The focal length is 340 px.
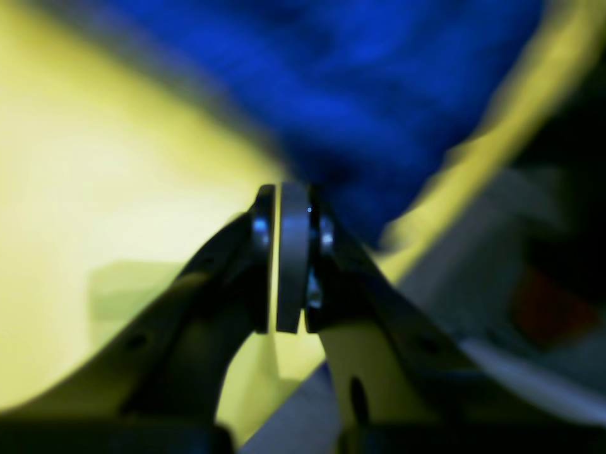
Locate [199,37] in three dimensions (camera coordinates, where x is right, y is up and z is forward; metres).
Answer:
(-0.037, 0.068, 0.122)

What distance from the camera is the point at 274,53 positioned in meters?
0.13

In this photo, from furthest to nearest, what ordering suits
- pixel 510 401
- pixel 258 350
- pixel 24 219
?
pixel 258 350 > pixel 24 219 > pixel 510 401

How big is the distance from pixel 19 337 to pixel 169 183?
0.246 ft

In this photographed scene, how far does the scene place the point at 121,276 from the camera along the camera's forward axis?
0.417ft

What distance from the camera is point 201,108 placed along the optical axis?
132 millimetres

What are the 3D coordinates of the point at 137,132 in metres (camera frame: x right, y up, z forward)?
(-0.061, 0.035, 0.124)

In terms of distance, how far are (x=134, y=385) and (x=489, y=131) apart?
0.22m

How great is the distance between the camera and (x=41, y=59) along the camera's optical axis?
10.9 centimetres

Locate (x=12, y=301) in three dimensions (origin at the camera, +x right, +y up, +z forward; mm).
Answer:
(-100, -26, 113)

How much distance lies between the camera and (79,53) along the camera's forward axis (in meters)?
0.11

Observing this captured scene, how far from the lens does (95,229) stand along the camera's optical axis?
0.399ft

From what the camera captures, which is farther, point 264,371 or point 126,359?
point 264,371

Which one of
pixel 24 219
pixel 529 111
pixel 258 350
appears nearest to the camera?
pixel 24 219

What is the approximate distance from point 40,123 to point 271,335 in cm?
12.1

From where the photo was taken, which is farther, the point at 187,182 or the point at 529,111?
the point at 529,111

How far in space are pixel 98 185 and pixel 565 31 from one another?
0.28 metres

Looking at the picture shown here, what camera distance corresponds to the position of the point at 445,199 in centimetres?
19.6

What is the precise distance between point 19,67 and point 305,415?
183 millimetres

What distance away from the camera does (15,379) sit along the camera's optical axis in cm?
11.6

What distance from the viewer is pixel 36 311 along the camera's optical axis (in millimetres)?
117

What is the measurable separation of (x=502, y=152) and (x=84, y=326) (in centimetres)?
23.6

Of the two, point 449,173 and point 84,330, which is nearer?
point 84,330
